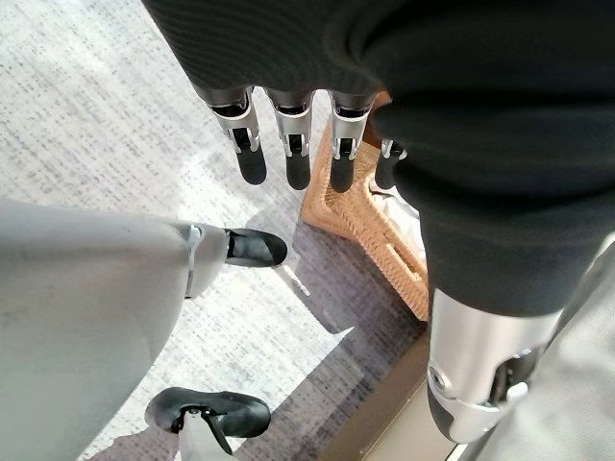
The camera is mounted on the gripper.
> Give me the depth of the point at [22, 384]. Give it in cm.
11.2 centimetres.
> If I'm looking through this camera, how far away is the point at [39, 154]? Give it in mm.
I'd estimate 482 millimetres.
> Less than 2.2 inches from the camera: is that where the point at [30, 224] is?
No
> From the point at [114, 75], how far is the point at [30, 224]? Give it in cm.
It comes to 54.9 centimetres.
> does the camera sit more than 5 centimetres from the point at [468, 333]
Yes
